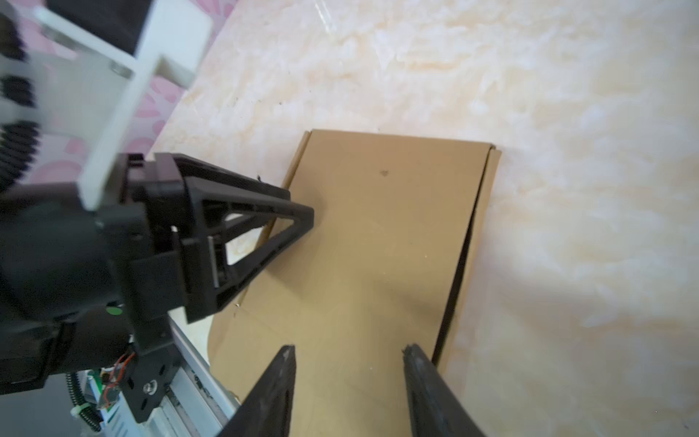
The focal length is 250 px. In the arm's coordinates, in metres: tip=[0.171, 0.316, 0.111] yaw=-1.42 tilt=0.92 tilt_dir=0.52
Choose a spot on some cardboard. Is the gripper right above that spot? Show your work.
Cardboard: at (362, 292)
Going straight down, the gripper lands at: (384, 346)
Error right in the picture: about -0.012 m
Error up in the picture: about 0.028 m
Picture right, in the arm's axes = (cos(yaw), sin(yaw)) = (cos(-1.42), sin(-1.42)) = (0.150, -0.989)
Picture up, in the arm's axes = (-sin(yaw), cos(yaw)) = (0.989, 0.150)
Move = error right * picture right + error up * picture up = -0.012 * (0.150, -0.989) + 0.028 * (0.989, 0.150) = (0.026, 0.016) m
Goal = tip + move = (0.171, 0.316) + (0.026, 0.016) = (0.197, 0.332) m
Distance to move = sqrt(0.026^2 + 0.016^2) = 0.031 m
Lined up (within 0.02 m)? 0.031 >= 0.02, so no
